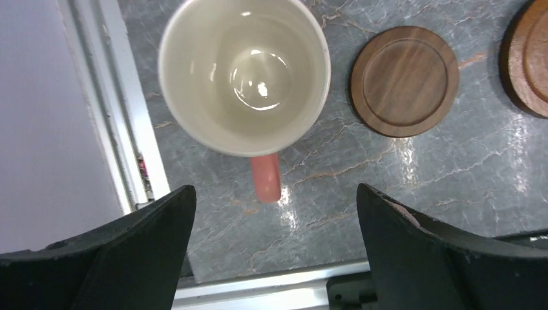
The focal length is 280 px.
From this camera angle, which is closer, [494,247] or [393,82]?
[494,247]

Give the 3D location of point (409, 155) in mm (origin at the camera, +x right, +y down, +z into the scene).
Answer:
(116, 0, 247)

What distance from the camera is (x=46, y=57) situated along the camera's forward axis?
238 millimetres

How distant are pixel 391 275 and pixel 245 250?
189 millimetres

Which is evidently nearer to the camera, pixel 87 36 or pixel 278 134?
pixel 278 134

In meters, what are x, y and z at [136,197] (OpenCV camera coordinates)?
(-0.140, 0.042, 0.274)

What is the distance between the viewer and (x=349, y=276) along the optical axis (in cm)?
26.8

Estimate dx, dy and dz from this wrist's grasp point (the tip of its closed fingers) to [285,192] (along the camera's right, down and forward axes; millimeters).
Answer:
(9, 15, 108)

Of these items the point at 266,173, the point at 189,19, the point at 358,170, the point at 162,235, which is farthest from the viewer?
the point at 358,170

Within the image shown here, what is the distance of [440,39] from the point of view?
0.22 metres

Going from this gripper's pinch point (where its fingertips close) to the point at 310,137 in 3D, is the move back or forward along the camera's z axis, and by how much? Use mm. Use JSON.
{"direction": "forward", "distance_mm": 98}

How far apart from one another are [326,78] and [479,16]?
187 mm

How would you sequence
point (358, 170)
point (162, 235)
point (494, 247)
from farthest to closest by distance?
1. point (358, 170)
2. point (162, 235)
3. point (494, 247)

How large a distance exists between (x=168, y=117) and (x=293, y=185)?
0.13 m

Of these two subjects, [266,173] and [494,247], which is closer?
[494,247]

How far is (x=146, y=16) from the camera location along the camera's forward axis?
9.12 inches

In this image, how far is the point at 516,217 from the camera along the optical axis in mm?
254

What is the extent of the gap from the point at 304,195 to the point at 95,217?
202 millimetres

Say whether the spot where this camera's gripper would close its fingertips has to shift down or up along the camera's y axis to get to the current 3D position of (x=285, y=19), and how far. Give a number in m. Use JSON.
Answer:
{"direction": "up", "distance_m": 0.085}

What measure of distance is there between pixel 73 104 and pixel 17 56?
0.06 metres

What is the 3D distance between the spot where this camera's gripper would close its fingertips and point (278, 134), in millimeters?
30

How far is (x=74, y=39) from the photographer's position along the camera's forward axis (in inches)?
9.39

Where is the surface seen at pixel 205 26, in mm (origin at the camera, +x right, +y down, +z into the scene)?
(-36, -63, 136)

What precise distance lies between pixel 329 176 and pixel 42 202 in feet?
0.89

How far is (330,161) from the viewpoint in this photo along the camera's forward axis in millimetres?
250

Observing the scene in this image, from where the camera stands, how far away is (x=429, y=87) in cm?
22.9

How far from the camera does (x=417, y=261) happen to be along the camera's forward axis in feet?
0.28
